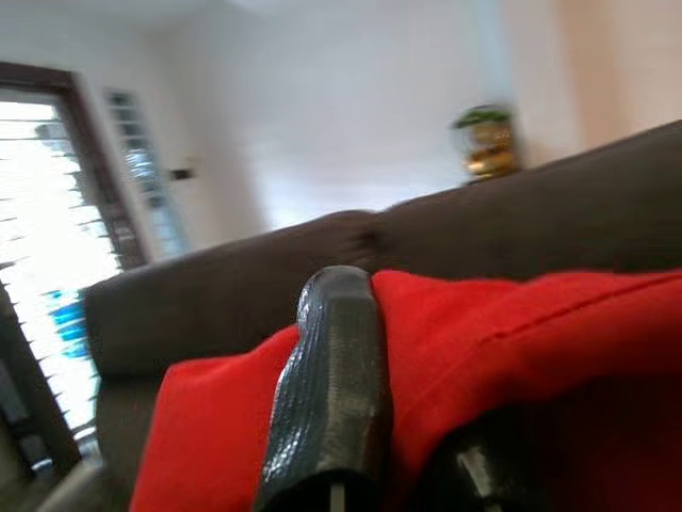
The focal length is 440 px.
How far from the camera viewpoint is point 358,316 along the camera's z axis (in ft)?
0.213

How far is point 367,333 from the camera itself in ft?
0.204

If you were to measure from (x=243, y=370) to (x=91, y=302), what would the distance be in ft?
3.044

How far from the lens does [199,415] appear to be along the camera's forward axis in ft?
0.287

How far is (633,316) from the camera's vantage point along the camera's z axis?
0.071 m

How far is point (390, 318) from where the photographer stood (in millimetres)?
70

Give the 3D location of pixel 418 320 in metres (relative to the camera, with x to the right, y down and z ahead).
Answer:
(0.011, 0.010, 0.067)

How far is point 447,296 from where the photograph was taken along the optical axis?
2.80 inches

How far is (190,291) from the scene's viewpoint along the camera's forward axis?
765 mm

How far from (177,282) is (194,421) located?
2.446ft

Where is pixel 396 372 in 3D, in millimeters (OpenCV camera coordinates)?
(7, 16, 60)

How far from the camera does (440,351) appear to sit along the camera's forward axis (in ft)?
0.197

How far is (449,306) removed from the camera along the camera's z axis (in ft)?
0.224

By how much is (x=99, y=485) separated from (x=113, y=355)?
253 mm

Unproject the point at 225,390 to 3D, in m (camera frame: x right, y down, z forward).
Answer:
(-0.025, 0.029, 0.091)
